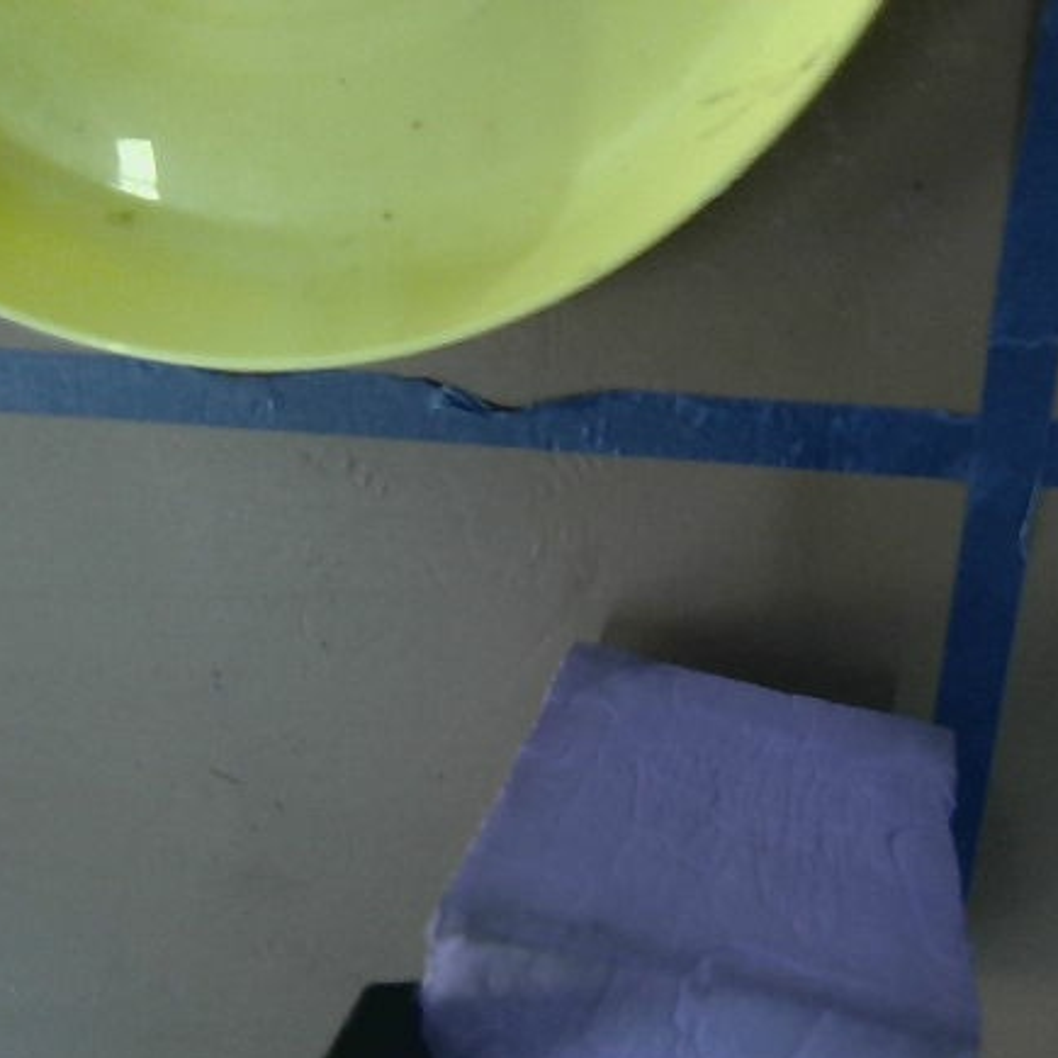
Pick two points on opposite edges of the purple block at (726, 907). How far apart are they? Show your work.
Physical span ≈ 5.9 cm
Opposite edges: (441, 907), (959, 907)
Span in the image = 959 - 441 = 518 px
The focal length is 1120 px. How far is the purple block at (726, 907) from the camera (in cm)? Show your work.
Distance from the camera = focal length × physical span / span in the image = 1120 × 5.9 / 518 = 12.8 cm
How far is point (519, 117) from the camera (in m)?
0.146
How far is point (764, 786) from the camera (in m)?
0.145
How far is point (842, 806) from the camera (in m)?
0.143
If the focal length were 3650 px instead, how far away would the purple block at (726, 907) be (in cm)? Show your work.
Distance from the camera = focal length × physical span / span in the image = 3650 × 5.9 / 518 = 41.6 cm
